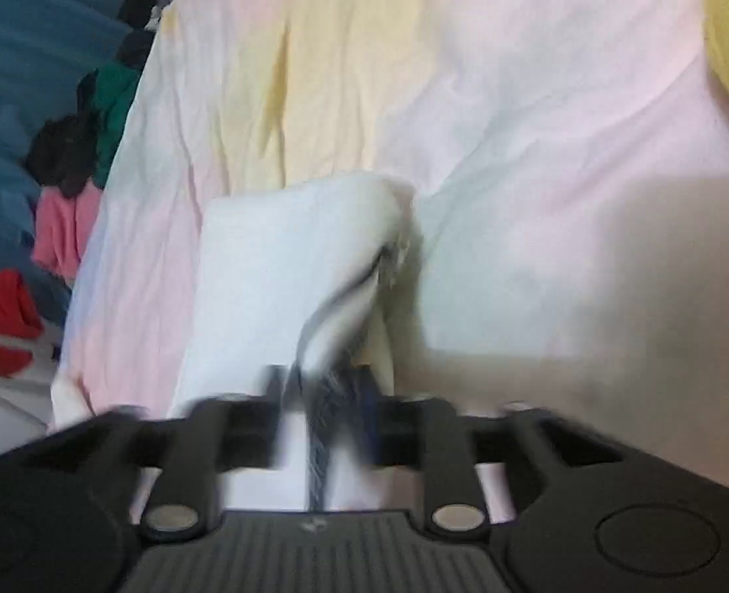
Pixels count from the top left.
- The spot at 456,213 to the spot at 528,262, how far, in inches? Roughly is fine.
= 2
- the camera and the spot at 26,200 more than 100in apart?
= no
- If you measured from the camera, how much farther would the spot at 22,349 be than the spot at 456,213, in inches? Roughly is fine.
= 39
